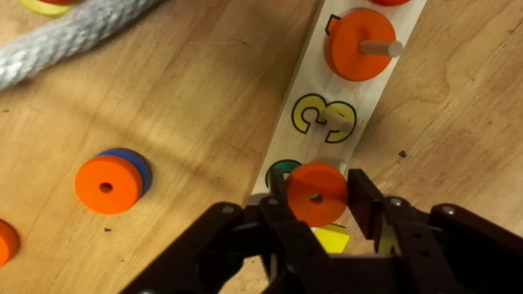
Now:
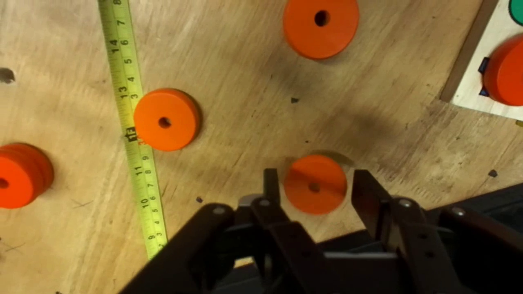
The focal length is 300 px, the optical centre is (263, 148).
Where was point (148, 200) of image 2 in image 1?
out of view
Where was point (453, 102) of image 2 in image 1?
hidden
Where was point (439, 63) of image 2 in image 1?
hidden
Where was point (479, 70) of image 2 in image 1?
hidden
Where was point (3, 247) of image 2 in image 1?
out of view
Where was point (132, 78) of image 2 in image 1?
out of view
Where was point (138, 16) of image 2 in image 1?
out of view
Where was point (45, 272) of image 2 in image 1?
out of view
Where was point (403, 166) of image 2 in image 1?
hidden
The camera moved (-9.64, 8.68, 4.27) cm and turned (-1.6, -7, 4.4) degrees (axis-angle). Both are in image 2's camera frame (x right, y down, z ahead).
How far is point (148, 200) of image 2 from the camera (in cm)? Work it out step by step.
In image 1: out of view, so can't triangulate
Depth ≈ 20.3 cm
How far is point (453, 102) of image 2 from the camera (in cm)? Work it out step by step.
In image 1: hidden, so can't triangulate
Depth ≈ 17.0 cm
